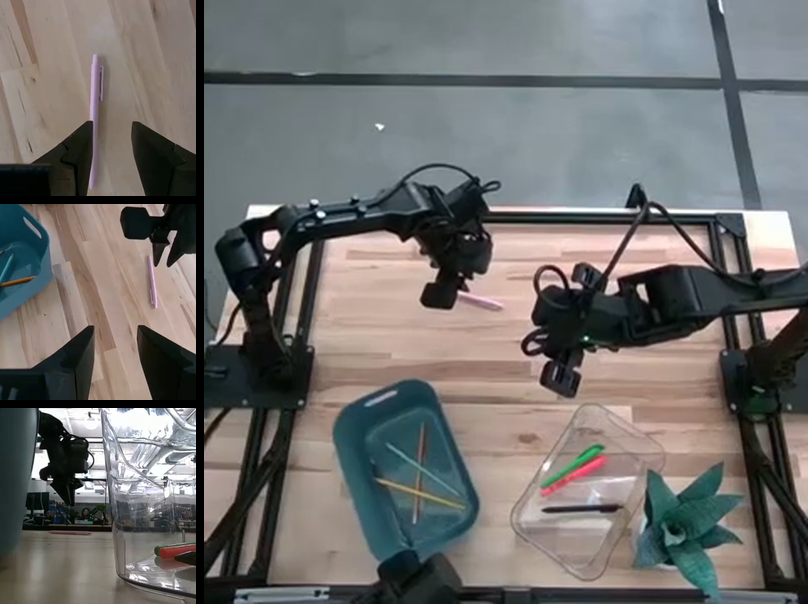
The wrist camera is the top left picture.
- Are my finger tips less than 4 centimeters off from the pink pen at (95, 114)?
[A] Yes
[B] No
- B
